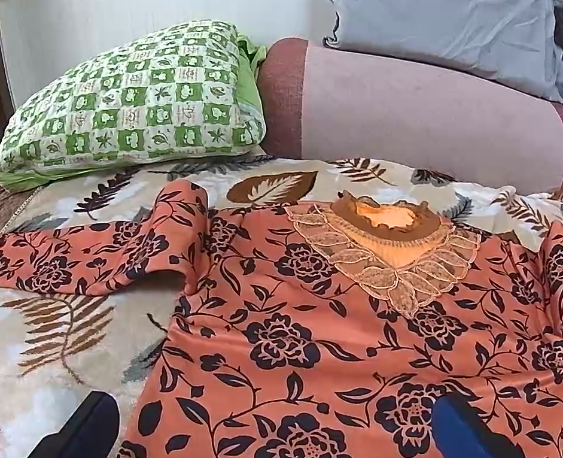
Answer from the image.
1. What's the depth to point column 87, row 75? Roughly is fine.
Approximately 23 in.
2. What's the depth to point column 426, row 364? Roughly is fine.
Approximately 13 in.
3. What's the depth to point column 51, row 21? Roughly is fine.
Approximately 34 in.
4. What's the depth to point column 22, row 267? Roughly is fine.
Approximately 16 in.
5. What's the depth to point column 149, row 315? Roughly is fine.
Approximately 15 in.
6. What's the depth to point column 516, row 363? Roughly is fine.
Approximately 13 in.
